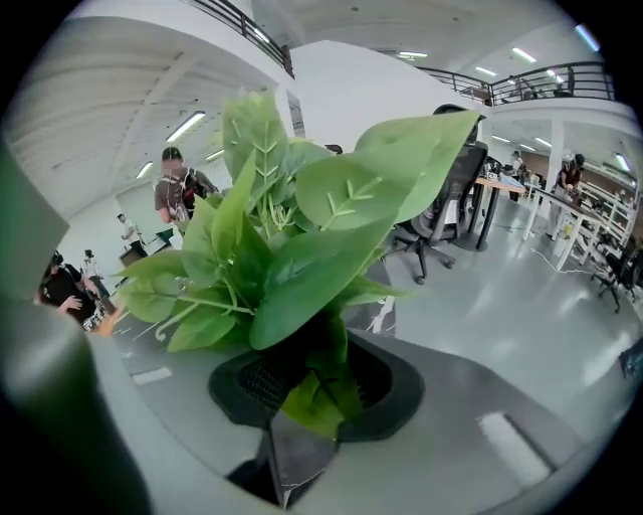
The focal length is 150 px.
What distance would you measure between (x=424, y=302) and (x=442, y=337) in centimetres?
27.5

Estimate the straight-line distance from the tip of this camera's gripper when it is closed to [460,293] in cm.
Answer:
137.1

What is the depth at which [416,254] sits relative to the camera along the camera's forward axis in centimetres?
134.6

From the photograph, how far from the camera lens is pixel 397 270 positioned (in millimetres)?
1234

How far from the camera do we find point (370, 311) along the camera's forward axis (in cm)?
20.5

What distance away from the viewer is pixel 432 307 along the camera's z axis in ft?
2.902

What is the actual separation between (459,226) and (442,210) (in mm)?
210

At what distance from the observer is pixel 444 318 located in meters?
0.802

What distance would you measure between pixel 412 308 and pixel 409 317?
0.261 feet

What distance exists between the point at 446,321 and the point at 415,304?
0.243 metres

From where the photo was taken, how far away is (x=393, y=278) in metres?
1.171

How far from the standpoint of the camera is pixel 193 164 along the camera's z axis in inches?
151.30

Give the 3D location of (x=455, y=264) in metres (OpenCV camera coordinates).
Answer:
(1.260, 0.089, 1.146)

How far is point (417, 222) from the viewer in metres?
0.881

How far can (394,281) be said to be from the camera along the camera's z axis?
3.739 ft

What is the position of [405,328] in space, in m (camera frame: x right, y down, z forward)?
(0.524, 0.460, 0.818)

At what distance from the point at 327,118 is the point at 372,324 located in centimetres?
354.2

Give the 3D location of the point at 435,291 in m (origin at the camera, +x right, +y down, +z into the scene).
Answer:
(0.870, 0.279, 0.978)

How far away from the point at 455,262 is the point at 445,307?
1.941 ft
